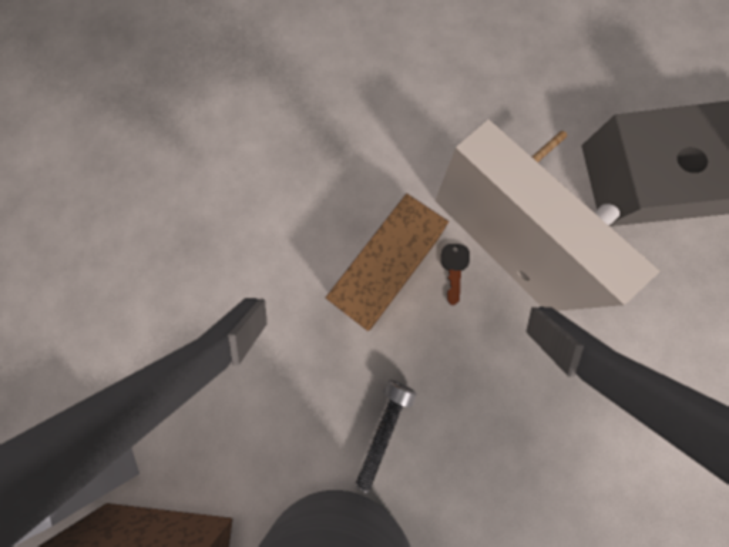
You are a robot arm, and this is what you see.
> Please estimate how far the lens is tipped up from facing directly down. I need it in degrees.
about 11 deg
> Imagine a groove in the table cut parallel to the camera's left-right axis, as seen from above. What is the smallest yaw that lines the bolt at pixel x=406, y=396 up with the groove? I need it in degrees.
about 66 deg
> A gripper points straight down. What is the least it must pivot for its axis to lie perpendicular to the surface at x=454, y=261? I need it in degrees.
about 1 deg
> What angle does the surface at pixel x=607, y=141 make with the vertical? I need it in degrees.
about 0 deg
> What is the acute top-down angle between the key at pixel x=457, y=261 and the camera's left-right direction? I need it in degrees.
about 84 deg
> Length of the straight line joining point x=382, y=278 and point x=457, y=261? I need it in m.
about 0.063 m
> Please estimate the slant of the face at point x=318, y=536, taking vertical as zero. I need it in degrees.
about 2 deg
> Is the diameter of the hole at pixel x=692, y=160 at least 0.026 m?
no
